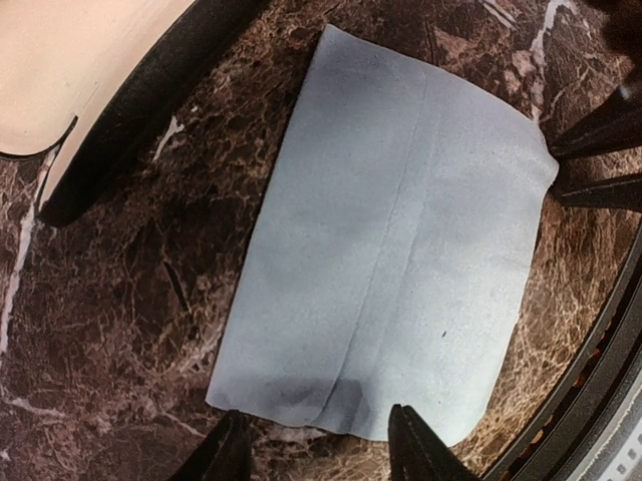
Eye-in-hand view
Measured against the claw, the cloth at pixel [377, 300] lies right.
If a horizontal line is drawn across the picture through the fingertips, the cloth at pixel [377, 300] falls above it.
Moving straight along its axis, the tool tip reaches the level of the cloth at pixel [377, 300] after 0.03 meters.
